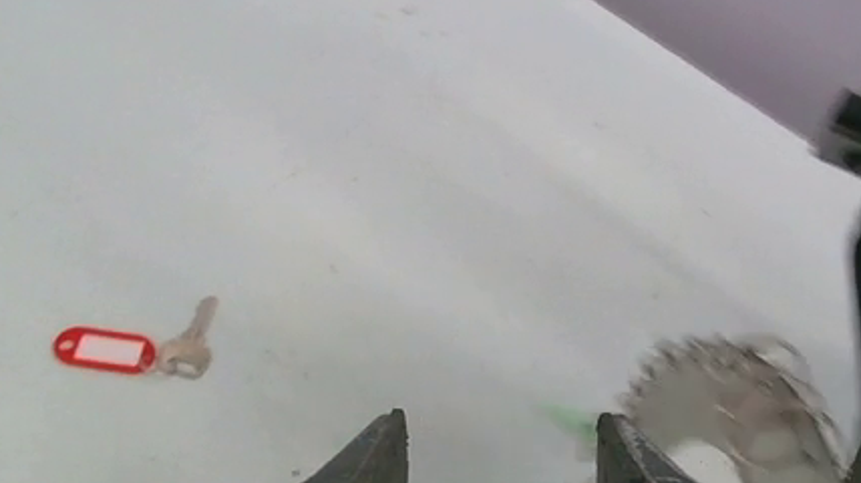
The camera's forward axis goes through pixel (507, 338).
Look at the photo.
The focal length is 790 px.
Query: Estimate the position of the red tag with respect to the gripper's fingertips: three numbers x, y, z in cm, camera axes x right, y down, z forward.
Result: (-20.6, -1.1, 25.3)
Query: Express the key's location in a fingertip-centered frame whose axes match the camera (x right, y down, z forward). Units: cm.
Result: (-17.0, -0.8, 26.4)
